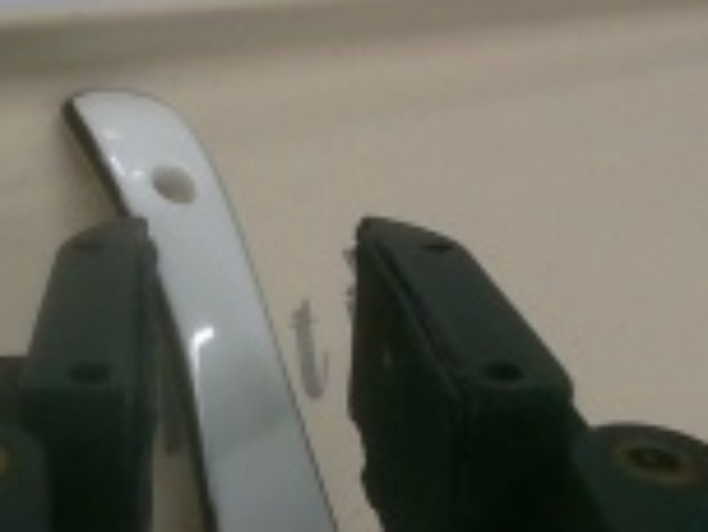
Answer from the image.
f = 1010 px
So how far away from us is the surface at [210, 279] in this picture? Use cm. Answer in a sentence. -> The surface at [210, 279] appears at a camera distance of 10.1 cm.
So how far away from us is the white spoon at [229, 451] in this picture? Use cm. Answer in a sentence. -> The white spoon at [229, 451] appears at a camera distance of 9.3 cm.
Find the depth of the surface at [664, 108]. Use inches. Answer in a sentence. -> The distance from the camera to the surface at [664, 108] is 8.9 in.
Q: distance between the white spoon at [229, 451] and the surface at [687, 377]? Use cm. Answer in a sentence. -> The Euclidean distance from the white spoon at [229, 451] to the surface at [687, 377] measures 12.0 cm.
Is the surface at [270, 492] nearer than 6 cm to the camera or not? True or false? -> False
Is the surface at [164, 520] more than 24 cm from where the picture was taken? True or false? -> False
